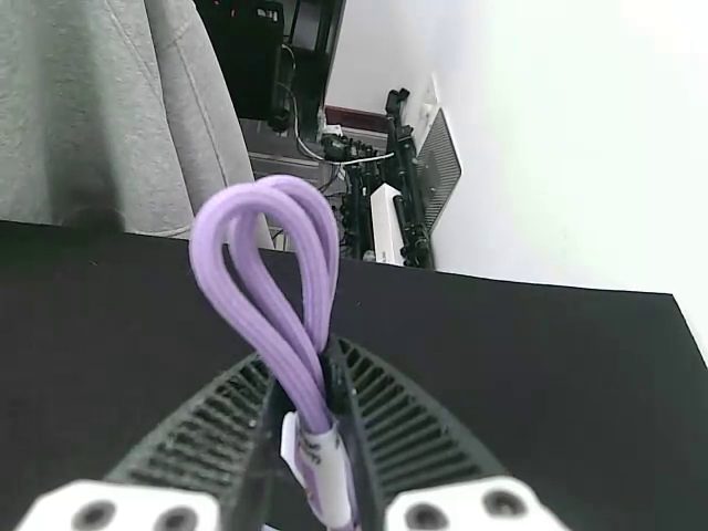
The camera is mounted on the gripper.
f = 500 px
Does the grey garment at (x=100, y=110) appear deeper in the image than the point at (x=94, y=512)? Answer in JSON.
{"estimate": true}

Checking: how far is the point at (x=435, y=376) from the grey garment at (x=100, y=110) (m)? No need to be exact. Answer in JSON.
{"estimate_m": 0.40}

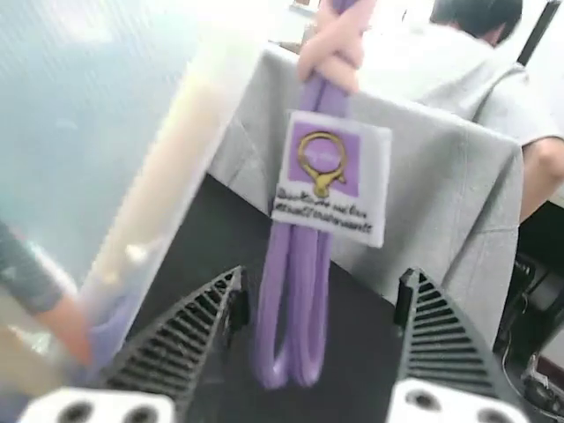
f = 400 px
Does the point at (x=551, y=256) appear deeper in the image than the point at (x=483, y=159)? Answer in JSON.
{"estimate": true}

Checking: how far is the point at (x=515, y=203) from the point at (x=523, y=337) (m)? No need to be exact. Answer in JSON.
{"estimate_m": 1.55}

